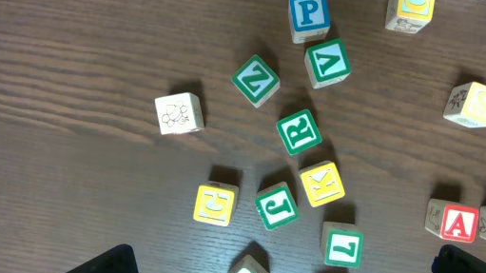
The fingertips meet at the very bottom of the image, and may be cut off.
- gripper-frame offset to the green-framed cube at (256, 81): 2.1 cm left, 1.5 cm up, 18.2 cm forward.
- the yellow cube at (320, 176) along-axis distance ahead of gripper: 15.1 cm.
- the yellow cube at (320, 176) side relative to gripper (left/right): Right.
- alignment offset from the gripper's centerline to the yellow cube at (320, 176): 3.1 cm right, 5.7 cm down.
